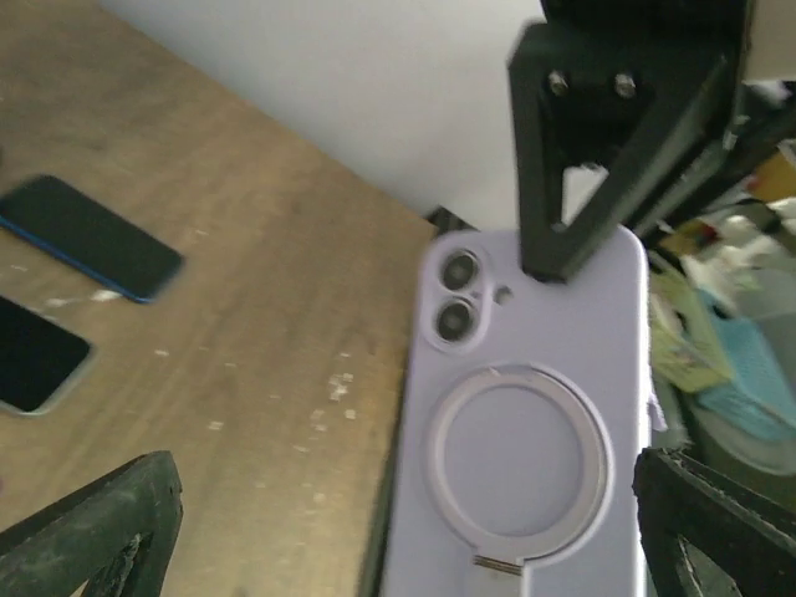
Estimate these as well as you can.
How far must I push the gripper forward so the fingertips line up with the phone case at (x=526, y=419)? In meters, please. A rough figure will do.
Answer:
0.05m.
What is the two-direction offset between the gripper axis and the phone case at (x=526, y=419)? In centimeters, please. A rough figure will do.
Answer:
4cm right, 2cm down.
